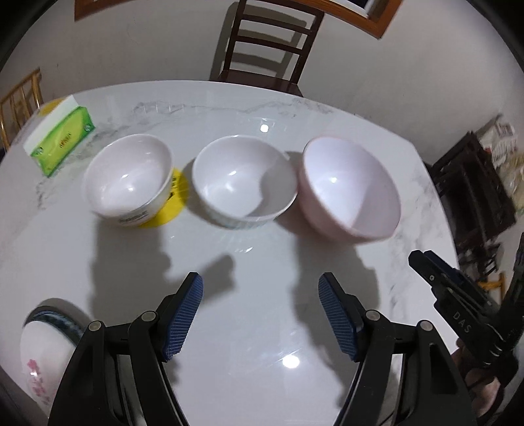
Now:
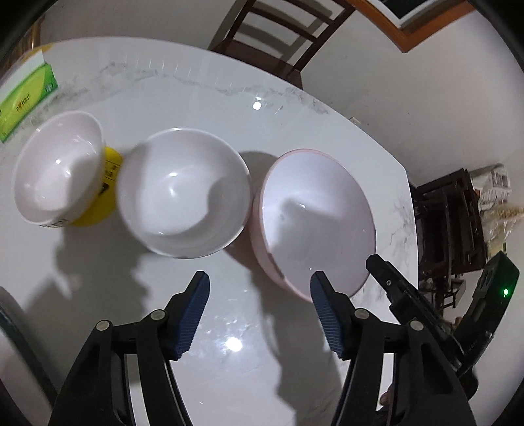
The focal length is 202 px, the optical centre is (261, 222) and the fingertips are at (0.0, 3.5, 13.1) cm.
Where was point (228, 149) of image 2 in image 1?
[268, 146]
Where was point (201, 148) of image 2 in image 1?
[248, 149]
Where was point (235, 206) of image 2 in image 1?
[285, 188]
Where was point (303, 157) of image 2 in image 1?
[326, 141]
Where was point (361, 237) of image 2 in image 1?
[389, 203]
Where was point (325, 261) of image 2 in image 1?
[363, 226]
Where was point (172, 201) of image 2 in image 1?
[233, 194]
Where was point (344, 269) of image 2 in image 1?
[379, 229]
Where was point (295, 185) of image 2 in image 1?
[326, 168]
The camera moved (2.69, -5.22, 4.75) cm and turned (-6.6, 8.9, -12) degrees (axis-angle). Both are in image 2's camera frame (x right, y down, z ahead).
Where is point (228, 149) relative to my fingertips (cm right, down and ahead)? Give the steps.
Same point in image 1: (268, 146)
Lens distortion: small
Corrected for the turn = (268, 146) rotated by (6.6, -8.9, 12) degrees = (255, 118)
Parallax in y = 118 − 149 = -31 px
Pixels from centre = 118 − 222 = -104 px
Depth = (focal length × move down − pixels from centre × move ahead) ÷ parallax = (202 × (-5.22) − (-104) × 4.75) ÷ (-31) = (-1054.44 − (-494)) ÷ (-31) = -560.44 ÷ (-31) = 18.1 cm
Right of the camera ≈ -3.1 cm
Down from the camera ≈ -7.0 cm
From the fingertips = (right, down, depth) − fingertips = (-3.1, -7.0, 18.1) − (0.0, 3.5, 13.1) = (-3.1, -10.5, 5.0) cm
Is that point where the fingertips would close? no
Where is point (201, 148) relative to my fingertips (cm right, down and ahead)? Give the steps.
Same point in image 1: (248, 149)
Lens distortion: too large to triangulate
Estimated depth ≈ 17.9 cm
Right of the camera ≈ -5.7 cm
Down from the camera ≈ -7.1 cm
From the fingertips = (right, down, depth) − fingertips = (-5.7, -7.1, 17.9) − (0.0, 3.5, 13.1) = (-5.7, -10.6, 4.8) cm
Is that point where the fingertips would close? no
